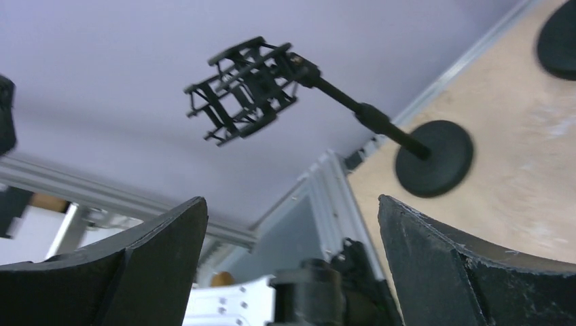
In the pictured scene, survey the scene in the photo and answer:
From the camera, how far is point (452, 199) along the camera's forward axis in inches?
14.25

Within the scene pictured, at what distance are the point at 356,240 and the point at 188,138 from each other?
0.331 meters

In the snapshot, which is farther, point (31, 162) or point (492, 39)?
point (31, 162)

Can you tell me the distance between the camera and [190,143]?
20.58 inches

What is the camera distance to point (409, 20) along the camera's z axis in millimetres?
428

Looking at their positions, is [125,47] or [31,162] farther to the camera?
[31,162]

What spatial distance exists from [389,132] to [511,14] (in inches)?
10.40

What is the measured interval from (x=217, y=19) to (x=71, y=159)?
361 mm

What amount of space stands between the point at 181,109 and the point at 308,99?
8.24 inches

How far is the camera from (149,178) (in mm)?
566

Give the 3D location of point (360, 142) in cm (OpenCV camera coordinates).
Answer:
(12.8, -4.7, 56.4)

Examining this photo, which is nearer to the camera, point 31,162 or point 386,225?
point 386,225

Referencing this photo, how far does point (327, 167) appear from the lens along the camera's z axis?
575 millimetres

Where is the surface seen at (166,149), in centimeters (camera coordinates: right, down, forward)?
(-22.7, -3.2, 52.3)

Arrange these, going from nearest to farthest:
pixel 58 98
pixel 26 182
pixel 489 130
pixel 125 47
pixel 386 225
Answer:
pixel 386 225, pixel 489 130, pixel 125 47, pixel 58 98, pixel 26 182

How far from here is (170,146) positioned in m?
0.521

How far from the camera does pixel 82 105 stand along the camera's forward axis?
0.446m

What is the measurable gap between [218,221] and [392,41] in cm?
50.7

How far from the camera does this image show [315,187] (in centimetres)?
58.2

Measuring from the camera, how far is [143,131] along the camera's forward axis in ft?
1.618

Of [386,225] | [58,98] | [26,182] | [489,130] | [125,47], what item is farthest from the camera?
[26,182]

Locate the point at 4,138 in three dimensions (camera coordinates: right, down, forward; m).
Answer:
(-0.212, -0.021, 0.214)

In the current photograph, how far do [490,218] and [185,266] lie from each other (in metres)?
0.330
